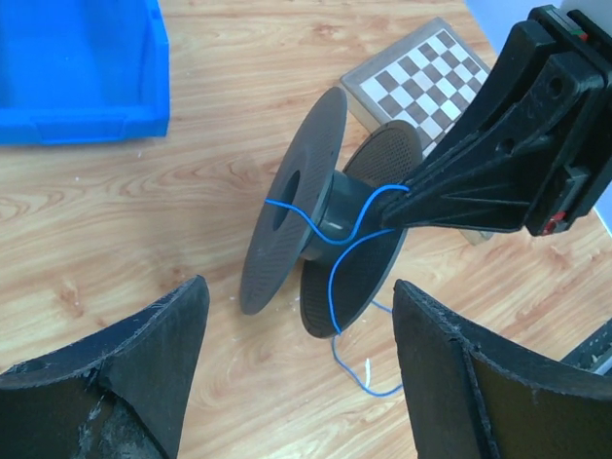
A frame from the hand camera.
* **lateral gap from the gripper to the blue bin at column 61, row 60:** Left: 24.7 centimeters
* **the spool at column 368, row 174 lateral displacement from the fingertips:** Right: 5.8 centimeters
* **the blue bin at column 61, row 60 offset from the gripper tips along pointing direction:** 33.0 centimeters
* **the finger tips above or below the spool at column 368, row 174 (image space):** Below
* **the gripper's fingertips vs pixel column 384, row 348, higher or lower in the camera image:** Higher
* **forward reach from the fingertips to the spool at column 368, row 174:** 19.4 centimeters
